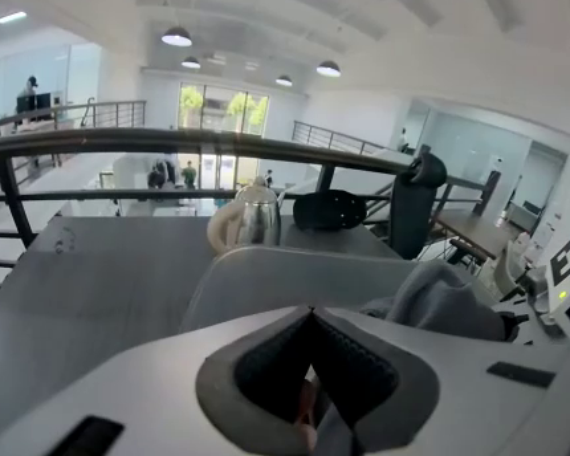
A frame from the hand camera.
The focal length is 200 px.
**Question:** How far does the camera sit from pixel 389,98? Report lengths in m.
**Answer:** 3.61 meters

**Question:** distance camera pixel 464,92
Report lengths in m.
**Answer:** 2.10 meters

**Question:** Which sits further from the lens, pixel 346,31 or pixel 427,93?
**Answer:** Pixel 346,31

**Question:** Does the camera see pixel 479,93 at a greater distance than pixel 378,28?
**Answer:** No

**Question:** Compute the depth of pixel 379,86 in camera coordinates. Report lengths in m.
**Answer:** 3.67 meters

